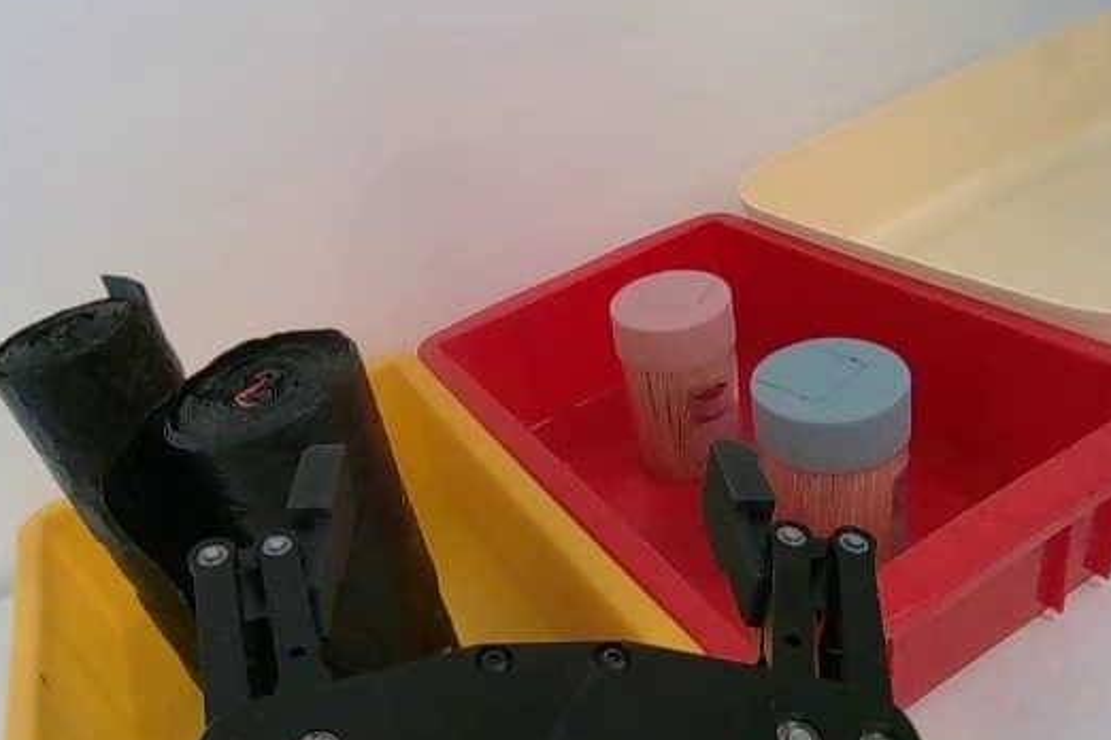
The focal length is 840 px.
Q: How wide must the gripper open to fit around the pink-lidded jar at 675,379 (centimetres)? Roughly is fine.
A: 4
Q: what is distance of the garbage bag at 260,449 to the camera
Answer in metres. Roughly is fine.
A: 0.18
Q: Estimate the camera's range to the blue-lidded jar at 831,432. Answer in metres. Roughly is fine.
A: 0.25
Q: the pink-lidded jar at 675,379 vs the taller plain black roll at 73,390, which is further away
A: pink-lidded jar
